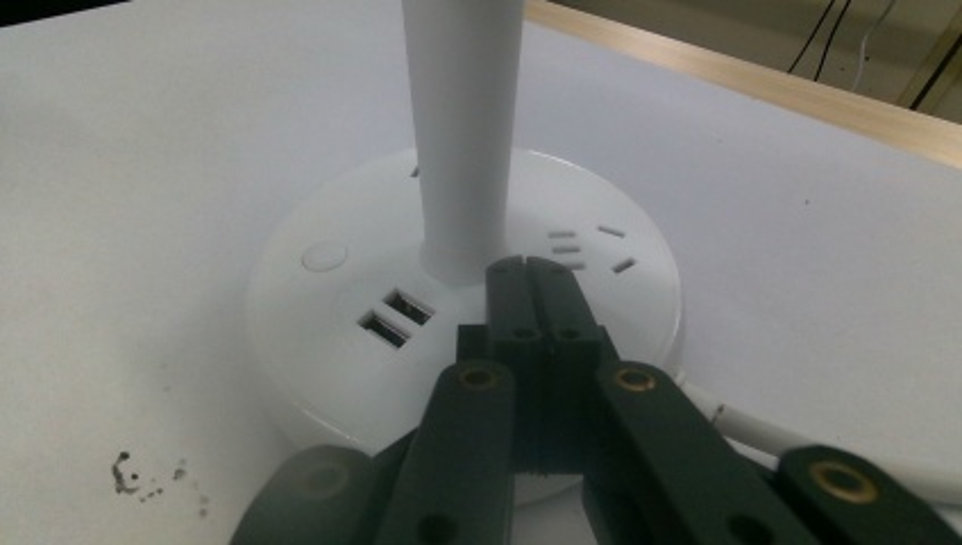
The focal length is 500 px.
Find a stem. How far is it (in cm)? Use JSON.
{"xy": [466, 126], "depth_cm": 8.3}
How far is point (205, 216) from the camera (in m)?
0.189
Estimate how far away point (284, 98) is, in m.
0.257
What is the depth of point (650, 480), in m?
0.054
